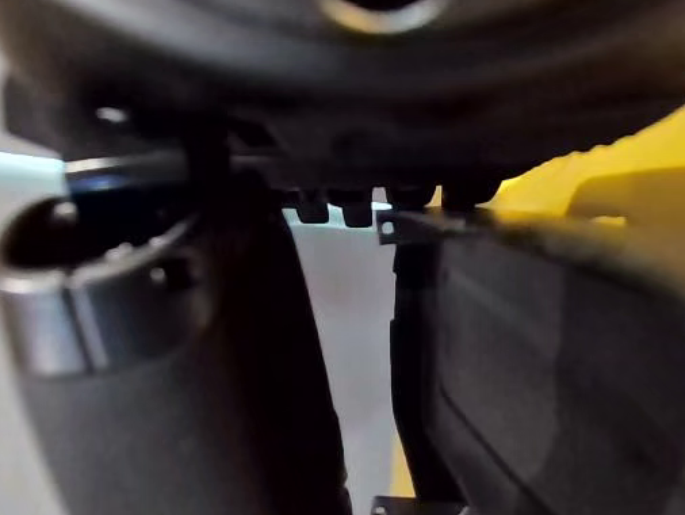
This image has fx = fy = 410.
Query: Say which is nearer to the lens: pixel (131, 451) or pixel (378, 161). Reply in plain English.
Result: Of pixel (378, 161) and pixel (131, 451), the one nearer the lens is pixel (131, 451).
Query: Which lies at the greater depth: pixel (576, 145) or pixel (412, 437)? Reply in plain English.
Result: Of the pair pixel (576, 145) and pixel (412, 437), the one farther out is pixel (412, 437).
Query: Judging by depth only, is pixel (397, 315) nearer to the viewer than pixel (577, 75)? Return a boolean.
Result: False
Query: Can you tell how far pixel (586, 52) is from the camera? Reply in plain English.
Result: Along the camera's viewing axis, pixel (586, 52) is 0.049 m out.
